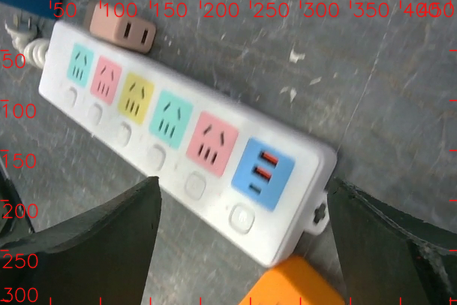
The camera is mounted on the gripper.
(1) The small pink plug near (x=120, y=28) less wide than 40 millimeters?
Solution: yes
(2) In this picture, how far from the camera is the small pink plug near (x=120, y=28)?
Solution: It's about 255 millimeters away.
